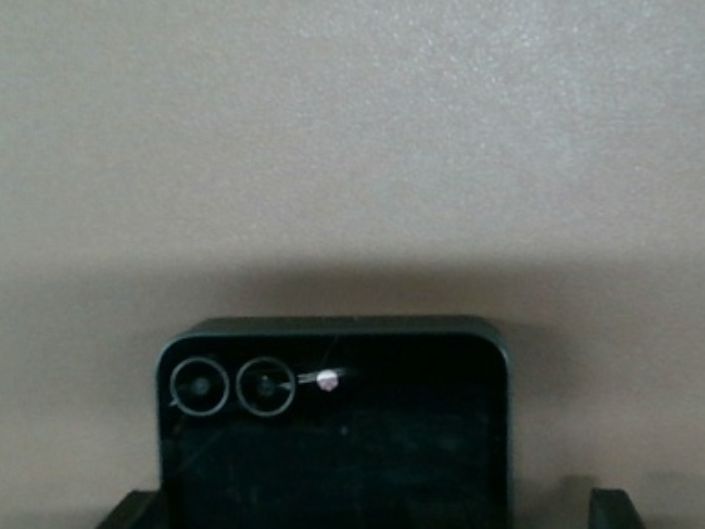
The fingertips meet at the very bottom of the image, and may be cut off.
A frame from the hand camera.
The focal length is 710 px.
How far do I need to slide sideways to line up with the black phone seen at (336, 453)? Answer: Left 0.7cm.
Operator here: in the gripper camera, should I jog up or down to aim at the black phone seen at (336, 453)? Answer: Up.
